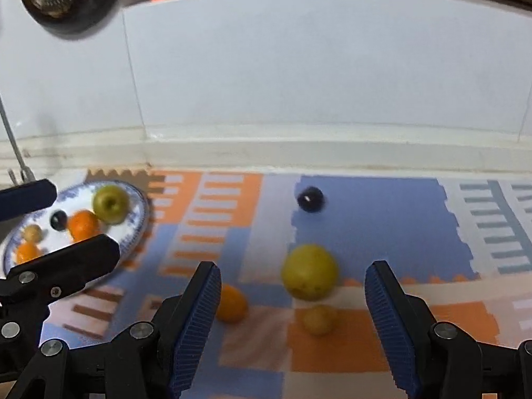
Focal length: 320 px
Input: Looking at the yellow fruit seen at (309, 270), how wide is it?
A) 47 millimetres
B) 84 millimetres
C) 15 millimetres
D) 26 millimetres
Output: A) 47 millimetres
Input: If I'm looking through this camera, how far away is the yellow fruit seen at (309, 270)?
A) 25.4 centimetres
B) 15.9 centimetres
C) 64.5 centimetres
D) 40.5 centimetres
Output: A) 25.4 centimetres
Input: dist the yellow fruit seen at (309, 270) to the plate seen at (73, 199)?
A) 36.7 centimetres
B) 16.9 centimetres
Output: A) 36.7 centimetres
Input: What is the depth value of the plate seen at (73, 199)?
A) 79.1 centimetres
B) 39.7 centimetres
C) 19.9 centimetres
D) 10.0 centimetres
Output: B) 39.7 centimetres
